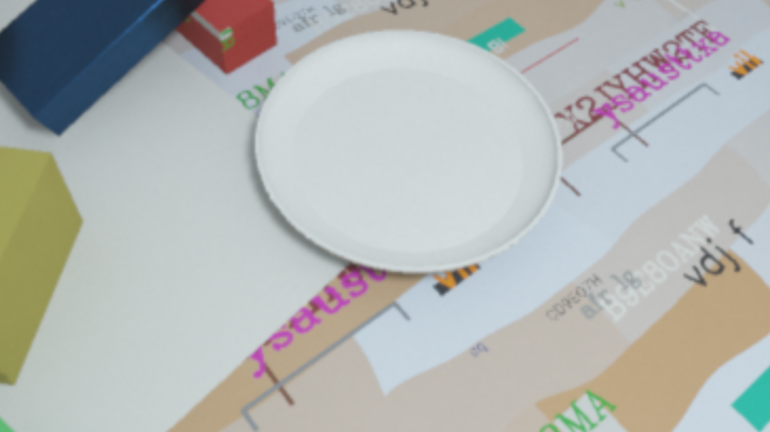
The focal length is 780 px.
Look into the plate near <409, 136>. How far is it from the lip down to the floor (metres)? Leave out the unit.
0.012

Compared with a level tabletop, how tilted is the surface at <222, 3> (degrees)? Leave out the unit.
0

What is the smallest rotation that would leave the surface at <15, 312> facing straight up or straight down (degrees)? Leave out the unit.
90

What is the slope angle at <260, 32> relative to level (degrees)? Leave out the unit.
90

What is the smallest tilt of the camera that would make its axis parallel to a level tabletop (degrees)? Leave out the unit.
57

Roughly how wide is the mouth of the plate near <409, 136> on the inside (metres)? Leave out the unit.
0.136

